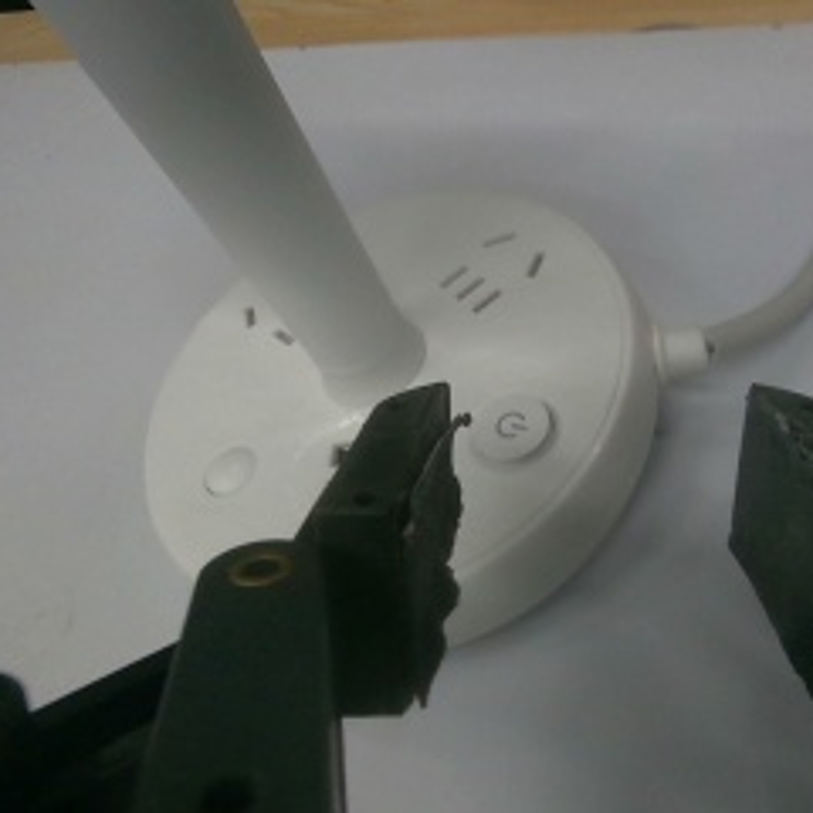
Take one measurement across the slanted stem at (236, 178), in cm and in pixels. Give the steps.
Physical size ≈ 2.1 cm
Edge pixels: (198, 208), (299, 130)
Size in pixels = √((299 - 198)² + (208 - 130)²) = 128 px
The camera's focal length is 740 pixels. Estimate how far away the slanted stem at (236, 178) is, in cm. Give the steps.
Depth = focal length · physical size / size in pixels = 740 · 2.1 / 128 = 12.1 cm
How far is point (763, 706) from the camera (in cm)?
13.2
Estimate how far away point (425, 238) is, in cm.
18.2
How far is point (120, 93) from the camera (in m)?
0.102
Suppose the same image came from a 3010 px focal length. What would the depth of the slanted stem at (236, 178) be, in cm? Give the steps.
Depth = focal length · physical size / size in pixels = 3010 · 2.1 / 128 = 49.4 cm
